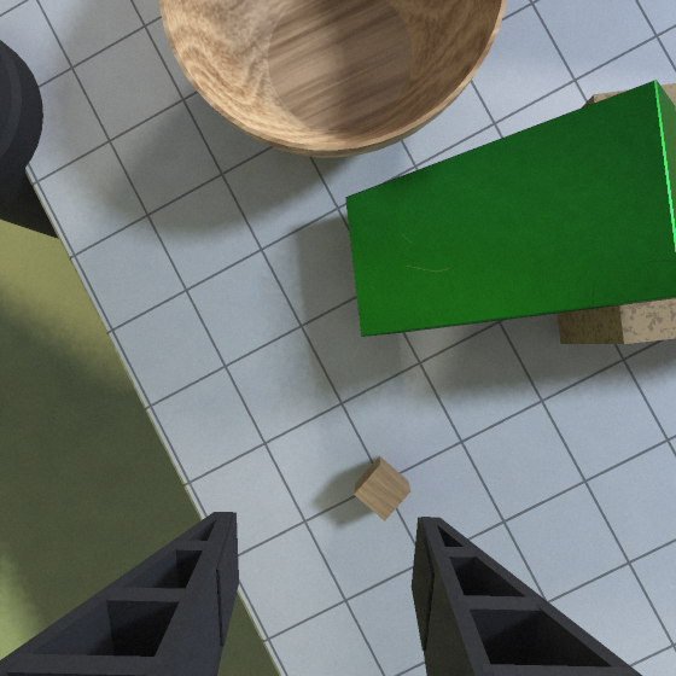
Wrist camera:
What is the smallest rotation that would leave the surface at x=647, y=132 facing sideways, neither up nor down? roughly 51°
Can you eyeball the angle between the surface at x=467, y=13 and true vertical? roughly 29°
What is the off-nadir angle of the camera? roughly 4°
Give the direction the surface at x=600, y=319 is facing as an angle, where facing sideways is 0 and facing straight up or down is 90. roughly 0°
